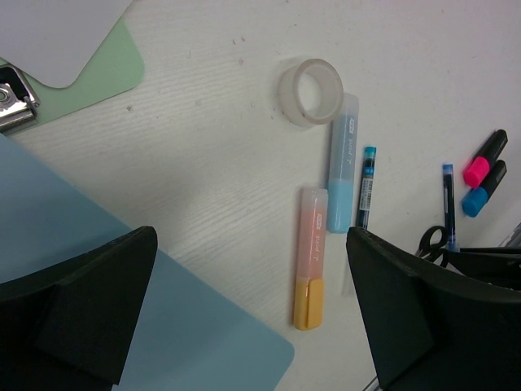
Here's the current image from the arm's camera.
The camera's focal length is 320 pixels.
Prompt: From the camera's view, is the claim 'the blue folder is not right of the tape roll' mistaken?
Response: no

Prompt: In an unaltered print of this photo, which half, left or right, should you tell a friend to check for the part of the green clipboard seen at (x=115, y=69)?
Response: left

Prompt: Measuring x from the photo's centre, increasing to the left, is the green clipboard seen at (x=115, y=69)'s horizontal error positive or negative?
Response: positive

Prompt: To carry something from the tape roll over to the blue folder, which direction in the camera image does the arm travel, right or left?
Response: left

